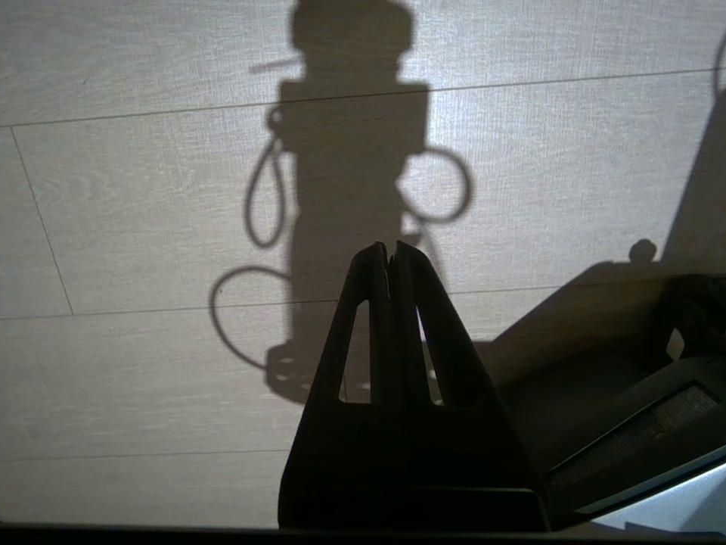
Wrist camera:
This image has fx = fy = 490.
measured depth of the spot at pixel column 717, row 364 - 32.8 centimeters
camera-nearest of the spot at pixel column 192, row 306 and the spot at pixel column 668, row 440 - the spot at pixel column 668, row 440
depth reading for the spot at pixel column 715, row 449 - 27.9 centimeters
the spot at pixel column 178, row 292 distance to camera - 50.5 centimeters
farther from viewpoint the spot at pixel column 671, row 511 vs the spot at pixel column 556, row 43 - the spot at pixel column 556, row 43
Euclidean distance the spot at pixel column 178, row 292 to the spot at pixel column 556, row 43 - 41.9 centimeters
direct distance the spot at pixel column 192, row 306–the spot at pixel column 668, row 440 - 42.4 centimeters
